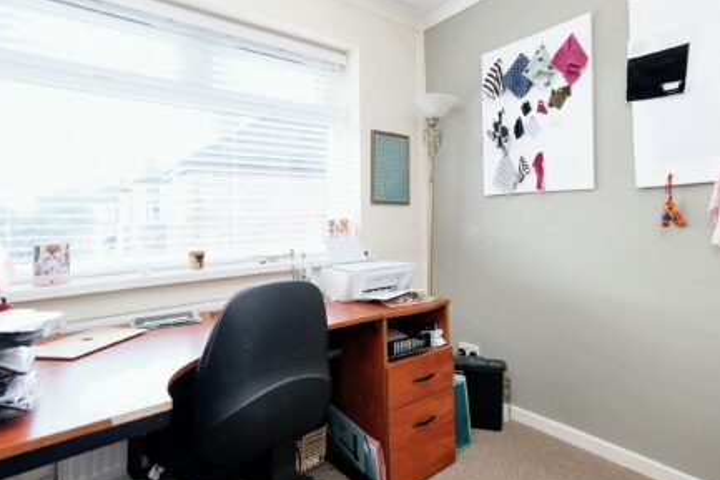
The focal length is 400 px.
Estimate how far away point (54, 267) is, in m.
1.43
